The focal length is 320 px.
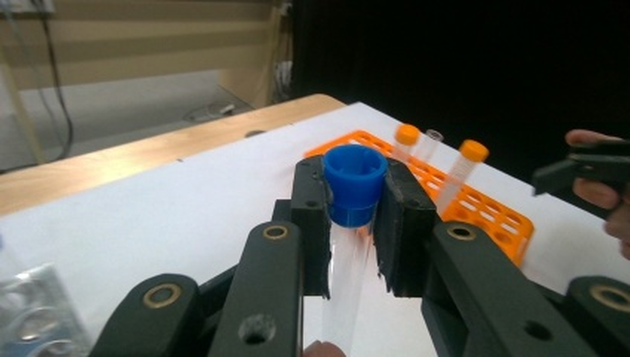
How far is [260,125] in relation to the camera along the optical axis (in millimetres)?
565

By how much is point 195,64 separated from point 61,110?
1.996 ft

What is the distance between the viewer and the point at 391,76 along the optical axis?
1.30 m

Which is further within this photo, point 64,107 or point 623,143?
point 64,107

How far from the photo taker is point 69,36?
3.937ft

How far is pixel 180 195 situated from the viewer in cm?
36.2

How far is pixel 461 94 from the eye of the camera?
110.9 cm

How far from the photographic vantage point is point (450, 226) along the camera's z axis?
7.4 centimetres

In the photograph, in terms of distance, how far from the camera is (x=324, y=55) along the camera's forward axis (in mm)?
1479

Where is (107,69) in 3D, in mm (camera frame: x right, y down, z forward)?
(-875, -462, 1353)

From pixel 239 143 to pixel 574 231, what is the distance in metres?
0.47

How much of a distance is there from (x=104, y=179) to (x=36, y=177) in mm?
72

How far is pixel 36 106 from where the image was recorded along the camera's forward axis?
126.9 centimetres

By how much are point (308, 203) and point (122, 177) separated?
0.36 meters

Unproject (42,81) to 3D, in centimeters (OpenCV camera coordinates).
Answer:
(-103.8, -37.1, 121.8)

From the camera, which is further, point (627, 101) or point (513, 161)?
point (513, 161)

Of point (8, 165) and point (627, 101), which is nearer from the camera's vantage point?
point (627, 101)

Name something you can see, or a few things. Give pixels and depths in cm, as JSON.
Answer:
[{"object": "tube", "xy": [348, 261], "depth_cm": 11.4}, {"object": "orange rack", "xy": [486, 213], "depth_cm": 35.0}]
